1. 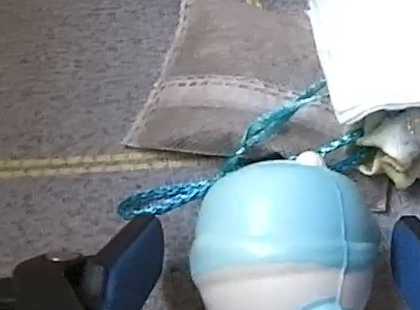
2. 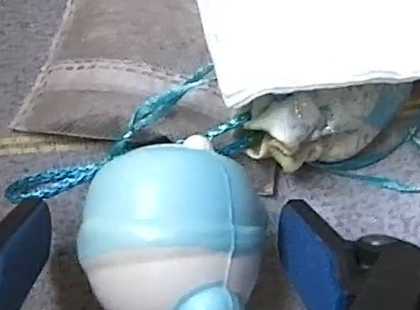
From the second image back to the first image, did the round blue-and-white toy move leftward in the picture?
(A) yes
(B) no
(B)

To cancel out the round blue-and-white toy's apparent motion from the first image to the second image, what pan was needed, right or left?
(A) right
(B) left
(B)

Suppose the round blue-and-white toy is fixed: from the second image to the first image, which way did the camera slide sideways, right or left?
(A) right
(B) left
(B)

